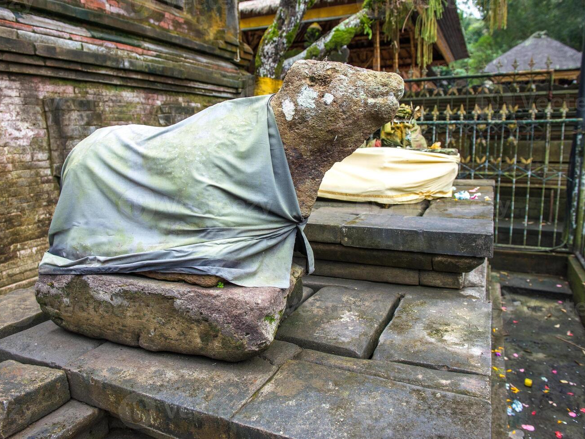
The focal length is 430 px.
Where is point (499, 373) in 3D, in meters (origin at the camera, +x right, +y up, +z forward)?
(1.47, -1.10, 3.09)

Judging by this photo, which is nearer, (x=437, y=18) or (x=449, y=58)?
(x=437, y=18)

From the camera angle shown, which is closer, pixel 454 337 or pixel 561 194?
pixel 454 337

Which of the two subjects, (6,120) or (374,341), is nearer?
(374,341)

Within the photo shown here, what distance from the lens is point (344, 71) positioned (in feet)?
7.32

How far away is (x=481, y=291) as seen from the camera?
324cm

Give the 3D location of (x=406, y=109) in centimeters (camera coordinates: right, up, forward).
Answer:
(138, 134, 526)

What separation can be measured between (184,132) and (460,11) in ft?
40.9

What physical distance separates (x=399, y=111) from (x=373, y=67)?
203 inches

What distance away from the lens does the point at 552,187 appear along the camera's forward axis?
23.4ft

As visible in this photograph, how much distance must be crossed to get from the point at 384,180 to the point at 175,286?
118 inches

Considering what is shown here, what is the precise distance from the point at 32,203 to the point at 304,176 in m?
3.02

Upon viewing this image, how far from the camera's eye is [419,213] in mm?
4229

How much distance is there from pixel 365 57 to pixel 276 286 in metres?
10.8

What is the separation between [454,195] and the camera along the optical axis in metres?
4.87

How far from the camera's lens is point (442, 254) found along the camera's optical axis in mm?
3145

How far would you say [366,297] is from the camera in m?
3.07

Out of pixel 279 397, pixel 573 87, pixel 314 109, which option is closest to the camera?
pixel 279 397

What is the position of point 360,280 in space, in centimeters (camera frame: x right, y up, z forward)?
(55, -49, 350)

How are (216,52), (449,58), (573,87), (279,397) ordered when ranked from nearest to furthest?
(279,397)
(216,52)
(573,87)
(449,58)

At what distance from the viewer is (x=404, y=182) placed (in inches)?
178

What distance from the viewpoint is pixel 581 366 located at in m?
3.71

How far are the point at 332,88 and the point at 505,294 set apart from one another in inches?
167
